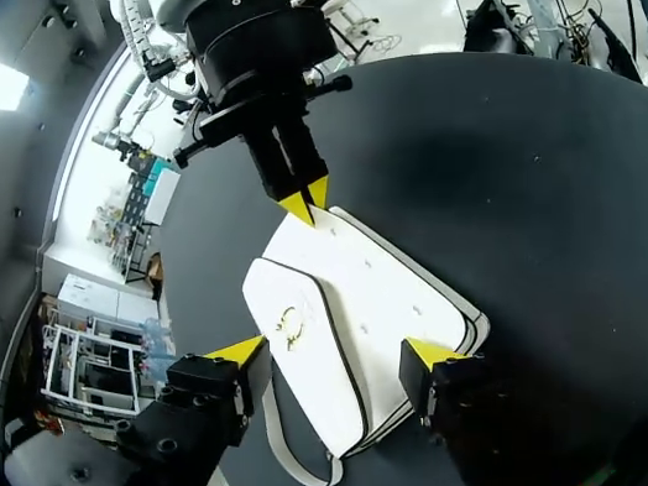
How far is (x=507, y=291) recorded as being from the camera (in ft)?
0.457

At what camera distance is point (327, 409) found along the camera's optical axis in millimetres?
144

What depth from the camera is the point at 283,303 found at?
0.656 ft

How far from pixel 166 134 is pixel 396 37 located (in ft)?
14.924

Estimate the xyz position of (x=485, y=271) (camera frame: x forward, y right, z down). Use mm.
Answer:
(155, 111, 19)

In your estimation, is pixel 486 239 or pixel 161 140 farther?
pixel 161 140

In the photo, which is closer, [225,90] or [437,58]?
[225,90]

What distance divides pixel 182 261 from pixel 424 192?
67.8 centimetres

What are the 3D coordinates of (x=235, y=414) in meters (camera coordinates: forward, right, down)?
(0.073, -0.031, 0.059)

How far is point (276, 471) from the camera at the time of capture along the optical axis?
0.218 metres

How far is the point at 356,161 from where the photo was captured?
28.1 cm

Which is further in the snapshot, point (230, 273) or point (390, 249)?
point (230, 273)

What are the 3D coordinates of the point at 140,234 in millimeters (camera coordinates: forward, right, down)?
(4190, -3577, -191)

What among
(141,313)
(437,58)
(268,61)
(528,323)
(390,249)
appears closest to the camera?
(268,61)

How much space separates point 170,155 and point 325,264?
549.0 cm

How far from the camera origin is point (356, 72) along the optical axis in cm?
34.8

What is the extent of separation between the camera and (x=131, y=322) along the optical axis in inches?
136.15

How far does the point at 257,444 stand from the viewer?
252 millimetres

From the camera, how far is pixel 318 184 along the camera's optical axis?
208 mm

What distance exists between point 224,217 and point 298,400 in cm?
42.5

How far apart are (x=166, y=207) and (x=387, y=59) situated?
1400 mm

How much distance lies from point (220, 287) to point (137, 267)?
5297mm

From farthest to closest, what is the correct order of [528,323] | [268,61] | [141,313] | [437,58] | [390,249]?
[141,313] > [437,58] > [390,249] > [528,323] > [268,61]
